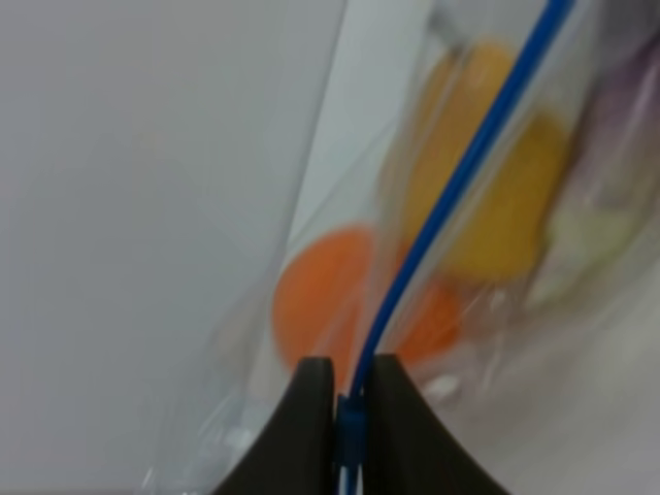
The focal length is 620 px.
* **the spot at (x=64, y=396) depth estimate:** 36.6 cm
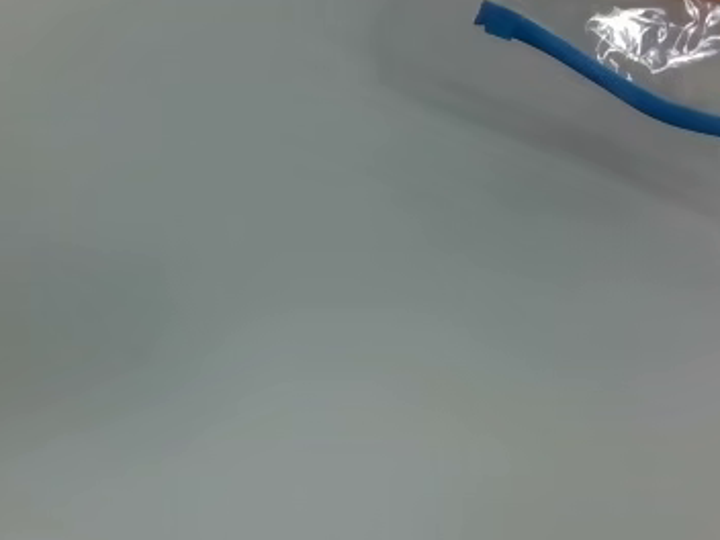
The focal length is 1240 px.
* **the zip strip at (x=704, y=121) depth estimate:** 54.2 cm
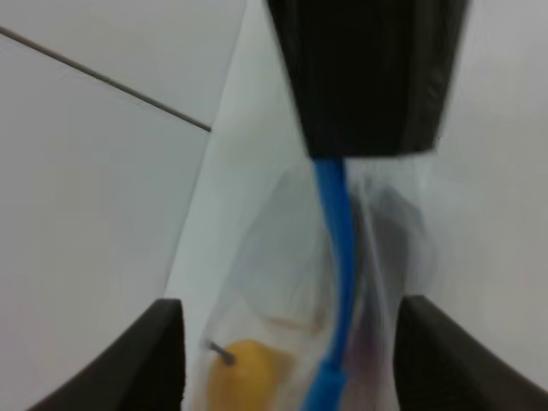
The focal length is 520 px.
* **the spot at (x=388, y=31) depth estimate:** 8.9 cm
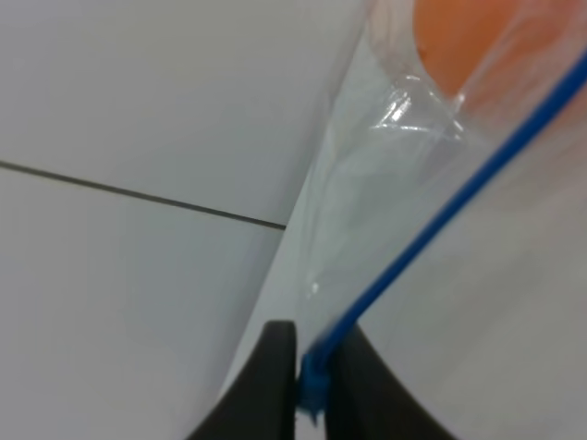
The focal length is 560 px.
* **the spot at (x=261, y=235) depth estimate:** 36.2 cm
